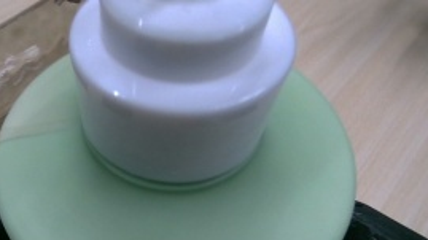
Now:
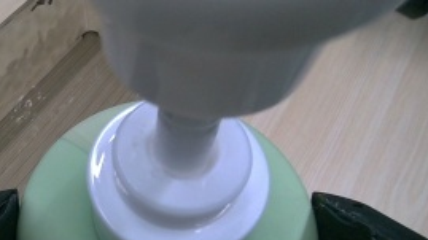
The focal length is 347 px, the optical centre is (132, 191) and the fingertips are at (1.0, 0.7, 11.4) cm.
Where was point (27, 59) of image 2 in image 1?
[50, 51]
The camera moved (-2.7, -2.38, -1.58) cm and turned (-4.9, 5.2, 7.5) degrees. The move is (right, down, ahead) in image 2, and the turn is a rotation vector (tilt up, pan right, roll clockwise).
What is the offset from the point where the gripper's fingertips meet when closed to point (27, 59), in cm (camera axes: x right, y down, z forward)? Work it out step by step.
Match in image 1: (50, 51)
Lens distortion: small
Corrected for the turn = (50, 51) rotated by (4.9, -5.2, -7.5) degrees = (-9, 26)
Shift in x = -9 - 27 = -36 px
Pixels from centre = -9 - 132 = -141 px
Depth = (focal length · move right - pixels from centre · move ahead) / shift = (347 · (-2.7) - (-141) · (-1.58)) / (-36) = (-936.9 - 222.78) / (-36) = -1159.68 / (-36) = 32.2 cm
Right of the camera = (x - centre x) · depth / focal length = (27 - 132) · 32.2 / 347 = -9.7 cm
Down from the camera = (y - centre y) · depth / focal length = (59 - 191) · 32.2 / 347 = -12.2 cm
From the fingertips = (right, down, depth) - fingertips = (-9.7, -12.2, 32.2) - (1.0, 0.7, 11.4) = (-10.7, -12.9, 20.8) cm
Is that point where the fingertips would close? no
